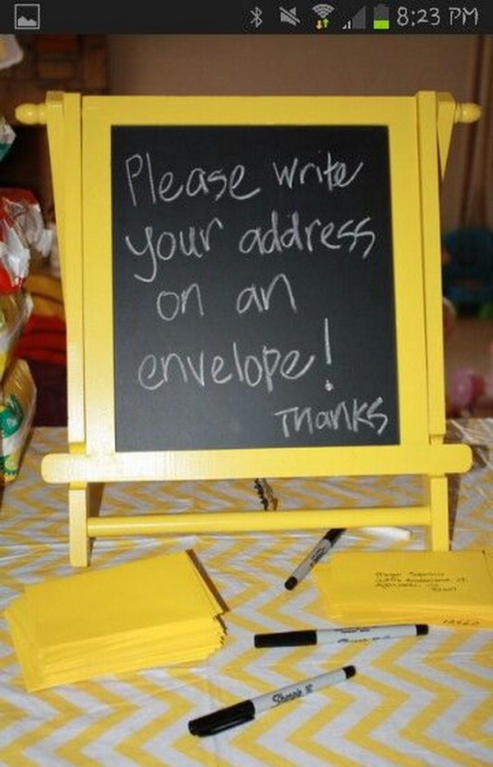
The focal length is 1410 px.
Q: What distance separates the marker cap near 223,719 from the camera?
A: 0.99 m
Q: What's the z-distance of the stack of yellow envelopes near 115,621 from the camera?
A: 1.08 m
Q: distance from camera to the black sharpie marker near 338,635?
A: 1.08 m
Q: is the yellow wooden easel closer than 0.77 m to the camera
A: nope
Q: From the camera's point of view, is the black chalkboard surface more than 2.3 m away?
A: nope
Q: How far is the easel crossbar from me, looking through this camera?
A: 1.22 m
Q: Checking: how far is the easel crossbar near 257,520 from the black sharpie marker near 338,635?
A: 0.17 m
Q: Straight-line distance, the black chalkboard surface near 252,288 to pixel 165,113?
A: 0.17 m
